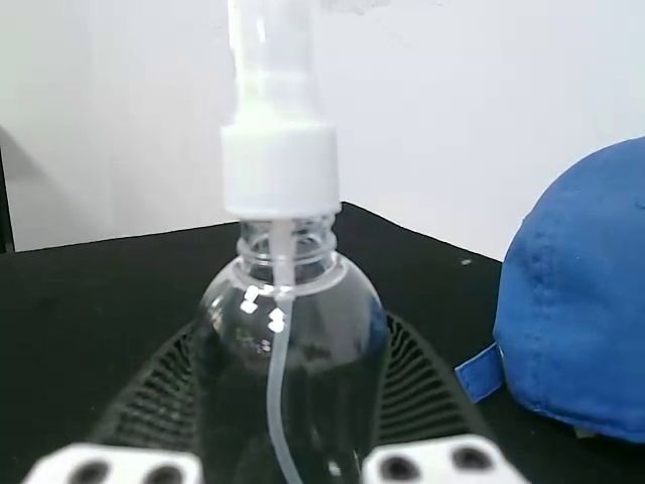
Is it more than 50 centimeters from the camera to pixel x=619, y=52?
Answer:
no
please estimate depth for pixel x=117, y=312
Round it.
Answer:
26 centimeters
Estimate how far from the lens pixel x=41, y=262 is. Round it.
Answer:
31 centimeters
Estimate the camera's range to pixel x=124, y=338. Round it.
Answer:
23 centimeters
how far pixel x=54, y=142 from pixel x=619, y=52
Round it.
Answer:
148 centimeters
what's the gap in depth from pixel x=438, y=62 to pixel x=54, y=142
Round it.
Answer:
97 centimeters
Tell me the distance from the viewpoint to pixel x=601, y=52. Round it.
Answer:
33 centimeters
What is the direct line distance between pixel x=124, y=338 and pixel x=438, y=62? Round it.
Answer:
36 centimeters
